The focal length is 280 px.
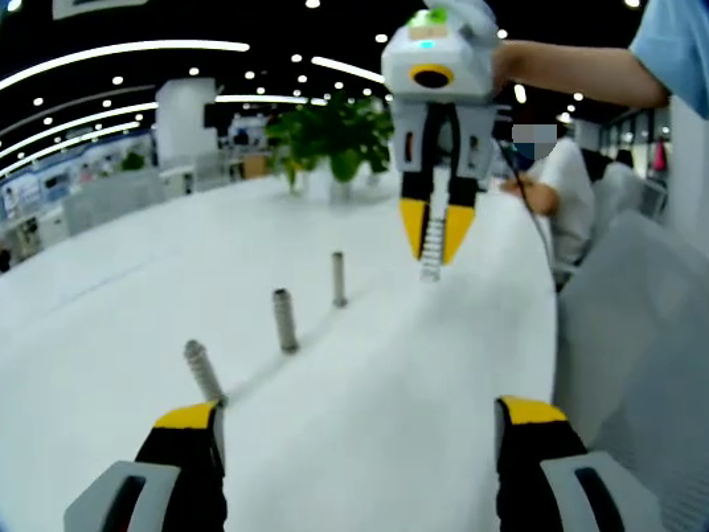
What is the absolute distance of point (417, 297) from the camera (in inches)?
12.23

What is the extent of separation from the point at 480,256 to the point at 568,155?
0.744 metres

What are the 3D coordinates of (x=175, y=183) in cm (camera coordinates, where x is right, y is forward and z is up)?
(-175.7, 227.7, 82.6)

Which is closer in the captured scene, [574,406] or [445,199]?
[574,406]

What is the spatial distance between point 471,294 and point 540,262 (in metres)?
0.198

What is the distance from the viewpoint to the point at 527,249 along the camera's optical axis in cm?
44.9

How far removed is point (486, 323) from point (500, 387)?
0.086 meters

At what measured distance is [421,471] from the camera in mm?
131

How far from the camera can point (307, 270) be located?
1.206 ft

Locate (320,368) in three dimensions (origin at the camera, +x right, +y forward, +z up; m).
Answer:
(-0.027, 0.213, -0.082)

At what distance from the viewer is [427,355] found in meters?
0.226

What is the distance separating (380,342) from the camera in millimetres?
242

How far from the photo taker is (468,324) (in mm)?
262

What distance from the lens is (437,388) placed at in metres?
0.192

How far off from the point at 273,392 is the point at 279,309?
2.54 inches

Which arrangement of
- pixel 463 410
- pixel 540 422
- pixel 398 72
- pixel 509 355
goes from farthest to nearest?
pixel 509 355 > pixel 463 410 > pixel 398 72 > pixel 540 422

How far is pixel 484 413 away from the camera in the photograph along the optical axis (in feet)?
0.544

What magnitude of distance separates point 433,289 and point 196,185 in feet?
9.856

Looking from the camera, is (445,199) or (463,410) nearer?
(463,410)

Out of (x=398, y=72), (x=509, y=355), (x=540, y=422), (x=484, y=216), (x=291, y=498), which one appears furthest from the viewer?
(x=484, y=216)

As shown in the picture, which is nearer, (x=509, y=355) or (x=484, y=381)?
(x=484, y=381)

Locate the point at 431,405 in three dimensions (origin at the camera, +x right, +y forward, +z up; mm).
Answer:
(55, 178, -99)

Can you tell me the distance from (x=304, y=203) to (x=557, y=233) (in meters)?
0.874
